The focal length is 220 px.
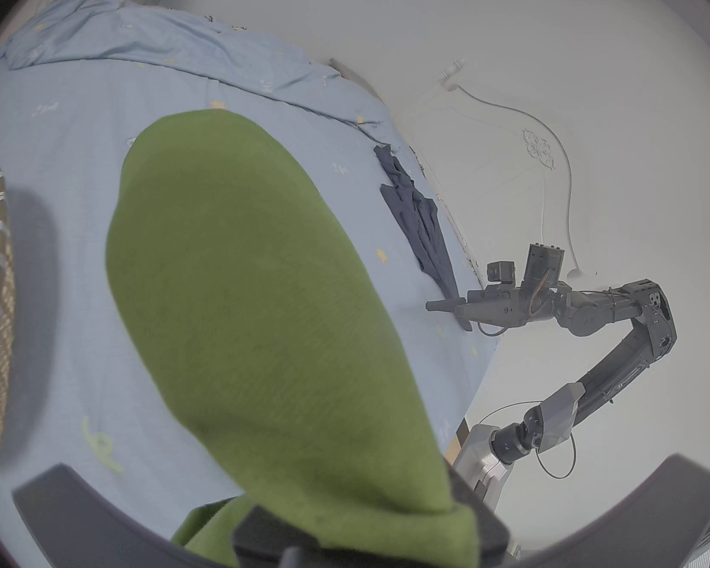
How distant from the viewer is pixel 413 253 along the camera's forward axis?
58.9 cm

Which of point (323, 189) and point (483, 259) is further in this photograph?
point (483, 259)

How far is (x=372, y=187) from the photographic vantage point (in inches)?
23.04

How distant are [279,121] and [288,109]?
87 mm

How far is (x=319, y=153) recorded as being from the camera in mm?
477

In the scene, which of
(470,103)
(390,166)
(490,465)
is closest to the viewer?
(490,465)

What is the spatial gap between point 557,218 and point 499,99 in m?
0.66

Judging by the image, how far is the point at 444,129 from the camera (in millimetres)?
990

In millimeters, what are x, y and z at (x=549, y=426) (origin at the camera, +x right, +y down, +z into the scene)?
(378, 281, 292)

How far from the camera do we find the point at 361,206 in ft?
1.65

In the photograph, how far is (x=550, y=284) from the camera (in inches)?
10.27

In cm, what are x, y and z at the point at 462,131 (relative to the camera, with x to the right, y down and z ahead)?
(54.2, -78.6, 92.7)

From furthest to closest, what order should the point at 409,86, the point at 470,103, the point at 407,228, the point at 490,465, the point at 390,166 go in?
1. the point at 409,86
2. the point at 470,103
3. the point at 390,166
4. the point at 407,228
5. the point at 490,465

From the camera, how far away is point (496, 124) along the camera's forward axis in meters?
0.81

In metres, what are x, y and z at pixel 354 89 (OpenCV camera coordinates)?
(-0.011, -0.750, 0.689)

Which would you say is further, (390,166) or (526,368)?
(526,368)

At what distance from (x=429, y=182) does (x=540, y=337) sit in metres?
0.97

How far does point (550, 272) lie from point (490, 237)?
2.521 feet

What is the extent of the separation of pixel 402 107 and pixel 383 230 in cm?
116.3

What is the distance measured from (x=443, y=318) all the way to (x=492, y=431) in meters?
0.31

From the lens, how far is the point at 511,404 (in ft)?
3.07

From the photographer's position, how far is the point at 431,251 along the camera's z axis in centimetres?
64.1

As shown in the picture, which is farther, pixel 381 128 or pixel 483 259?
pixel 483 259
